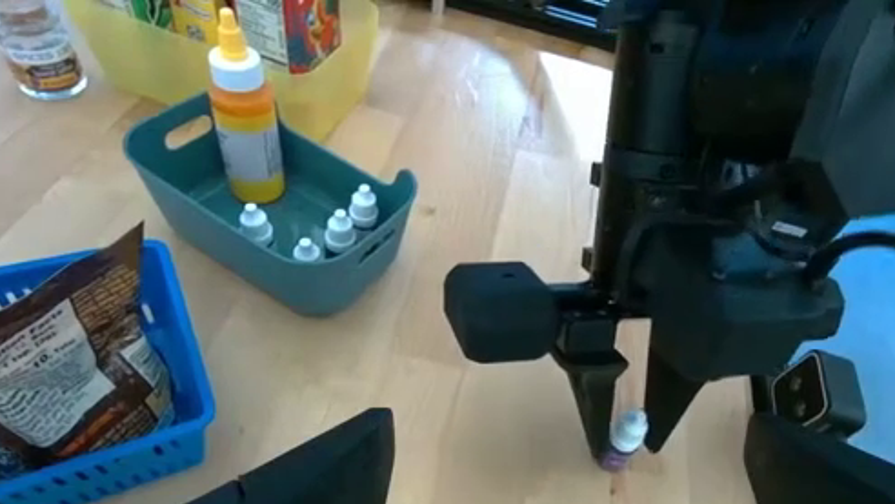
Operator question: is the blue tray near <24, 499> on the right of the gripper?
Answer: No.
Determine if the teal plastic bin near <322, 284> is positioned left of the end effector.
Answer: Yes.
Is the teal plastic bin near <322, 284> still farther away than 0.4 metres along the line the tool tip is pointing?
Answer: No.
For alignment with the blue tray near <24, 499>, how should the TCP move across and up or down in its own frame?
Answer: The gripper should go 8.1 inches left and 3.4 inches down.
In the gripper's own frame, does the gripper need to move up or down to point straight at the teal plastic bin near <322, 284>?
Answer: The gripper should go down.
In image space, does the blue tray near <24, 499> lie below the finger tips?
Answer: Yes.
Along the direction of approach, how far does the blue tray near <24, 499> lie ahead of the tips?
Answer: Roughly 3.8 inches ahead of the tips.
